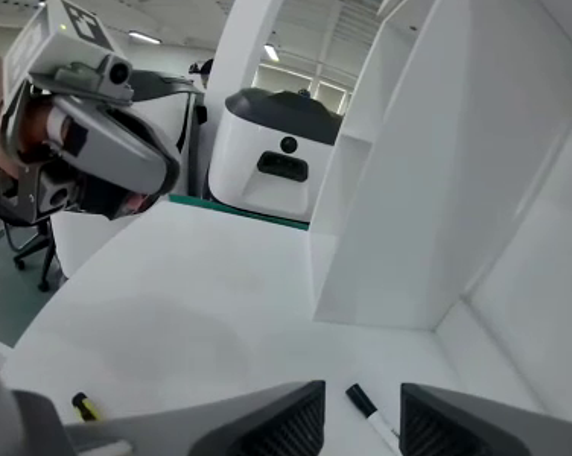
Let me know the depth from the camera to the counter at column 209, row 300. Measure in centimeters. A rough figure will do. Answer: 33 centimeters.
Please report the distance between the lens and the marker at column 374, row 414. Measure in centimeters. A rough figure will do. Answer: 19 centimeters.
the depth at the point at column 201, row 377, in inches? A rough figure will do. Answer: 9 inches.
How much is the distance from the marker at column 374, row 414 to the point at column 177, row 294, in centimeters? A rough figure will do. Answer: 30 centimeters.
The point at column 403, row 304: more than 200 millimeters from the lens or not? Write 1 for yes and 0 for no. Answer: 1
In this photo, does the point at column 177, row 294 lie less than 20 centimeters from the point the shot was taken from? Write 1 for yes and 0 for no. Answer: 0
